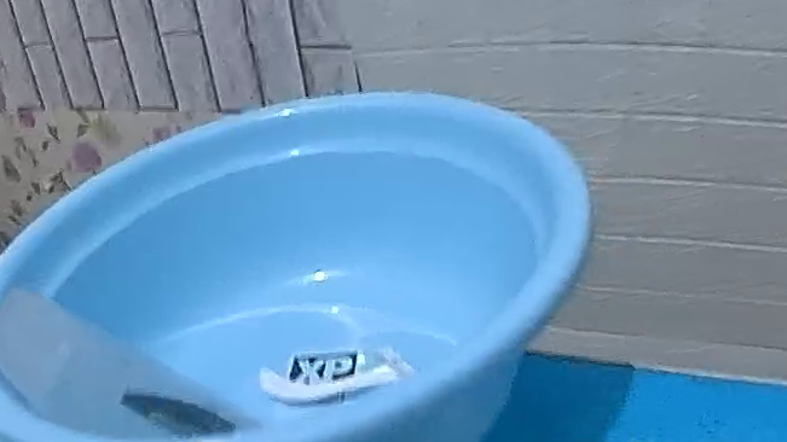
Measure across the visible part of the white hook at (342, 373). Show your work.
Real size ≈ 6.6 cm
Opposite edges: (262, 386), (403, 364)
Size in the image = √((403 − 262)² + (386 − 364)²) = 143 px
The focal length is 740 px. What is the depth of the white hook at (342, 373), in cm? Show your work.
Distance from the camera = focal length × real size / size in the image = 740 × 6.6 / 143 = 34.2 cm
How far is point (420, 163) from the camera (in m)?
0.363
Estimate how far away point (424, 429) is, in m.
0.230
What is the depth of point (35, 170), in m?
1.160
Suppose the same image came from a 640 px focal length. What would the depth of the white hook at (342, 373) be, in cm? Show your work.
Distance from the camera = focal length × real size / size in the image = 640 × 6.6 / 143 = 29.5 cm
